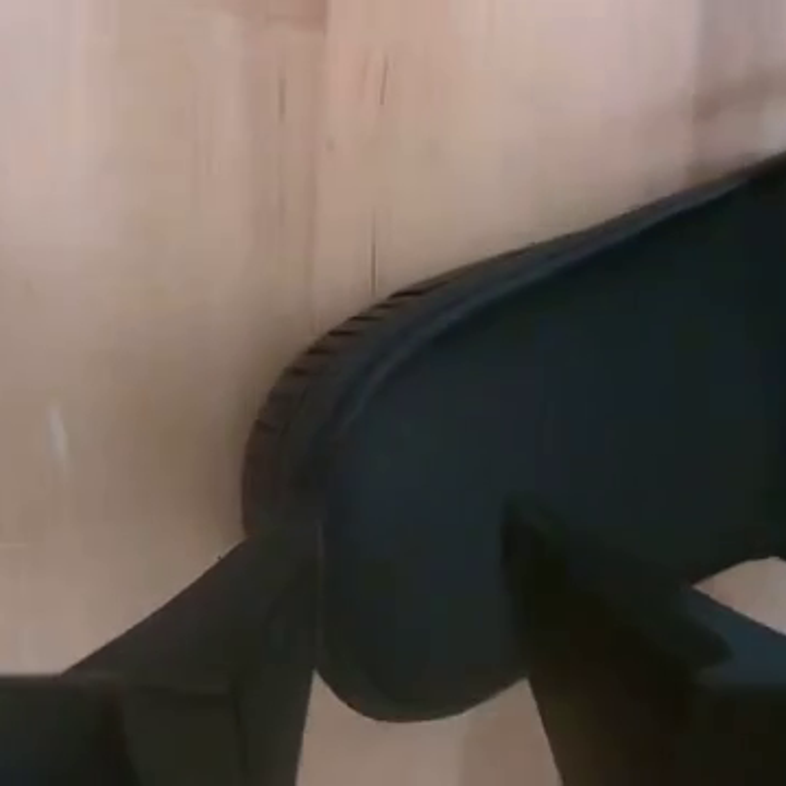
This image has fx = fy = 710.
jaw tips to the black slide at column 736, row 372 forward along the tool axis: 75 millimeters
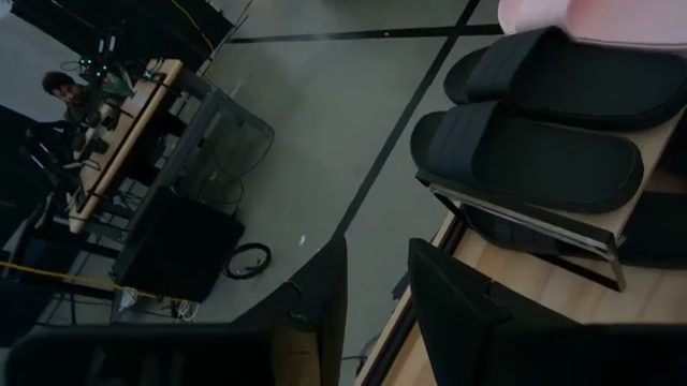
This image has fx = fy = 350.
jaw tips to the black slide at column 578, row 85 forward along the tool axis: 267 millimeters
